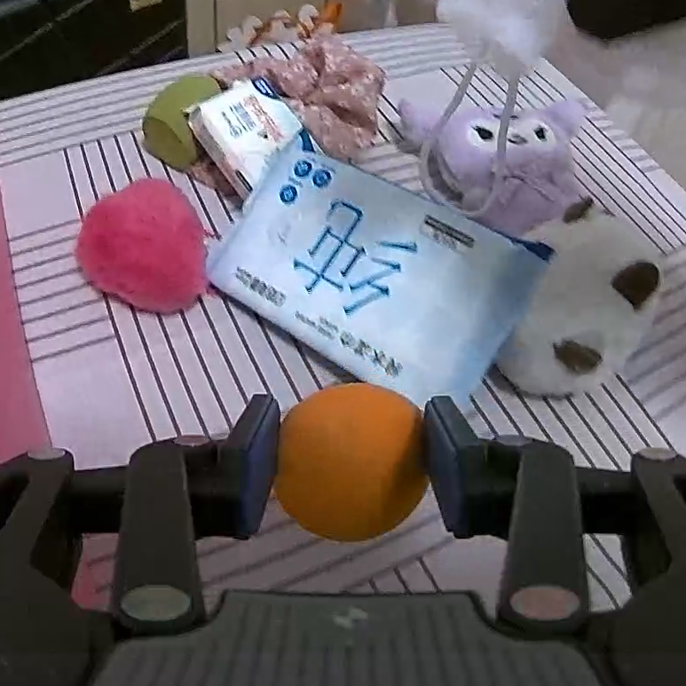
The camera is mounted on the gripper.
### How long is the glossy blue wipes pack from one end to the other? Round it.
Looks like 12 centimetres.

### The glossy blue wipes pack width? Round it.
Just about 7 centimetres.

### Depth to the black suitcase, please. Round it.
It's 78 centimetres away.

